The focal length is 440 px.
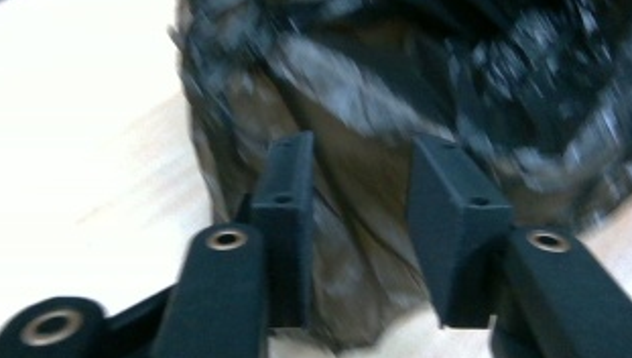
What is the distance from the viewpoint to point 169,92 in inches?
12.53

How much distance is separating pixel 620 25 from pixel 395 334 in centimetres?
16.7

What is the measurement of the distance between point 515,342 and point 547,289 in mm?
16

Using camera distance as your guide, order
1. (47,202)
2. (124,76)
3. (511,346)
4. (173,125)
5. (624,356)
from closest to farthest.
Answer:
(624,356) → (511,346) → (47,202) → (173,125) → (124,76)

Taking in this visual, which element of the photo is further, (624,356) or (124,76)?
(124,76)

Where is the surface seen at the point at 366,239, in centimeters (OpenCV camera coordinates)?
(1.8, 2.1, 15.6)

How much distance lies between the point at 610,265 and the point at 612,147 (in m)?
0.142

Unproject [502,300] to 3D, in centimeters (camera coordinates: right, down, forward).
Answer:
(3.2, 2.1, 7.6)

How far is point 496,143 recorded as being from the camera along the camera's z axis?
13.0 cm

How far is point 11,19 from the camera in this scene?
14.45 inches

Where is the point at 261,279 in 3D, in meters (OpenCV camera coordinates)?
(-0.008, 0.015, 0.066)

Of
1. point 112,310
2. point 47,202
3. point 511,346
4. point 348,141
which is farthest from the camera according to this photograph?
point 47,202

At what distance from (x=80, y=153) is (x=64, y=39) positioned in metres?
0.123

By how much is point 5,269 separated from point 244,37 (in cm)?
20.6

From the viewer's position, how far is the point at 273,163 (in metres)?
0.093

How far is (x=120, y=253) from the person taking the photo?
0.254 m

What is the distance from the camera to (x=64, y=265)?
251 mm

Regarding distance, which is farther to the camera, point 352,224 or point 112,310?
point 112,310

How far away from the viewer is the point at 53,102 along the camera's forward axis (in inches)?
12.44

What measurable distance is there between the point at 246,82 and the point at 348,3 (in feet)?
0.159

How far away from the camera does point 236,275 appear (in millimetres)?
65

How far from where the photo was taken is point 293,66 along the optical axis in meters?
0.142

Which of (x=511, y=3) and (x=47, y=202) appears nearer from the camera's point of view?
(x=511, y=3)
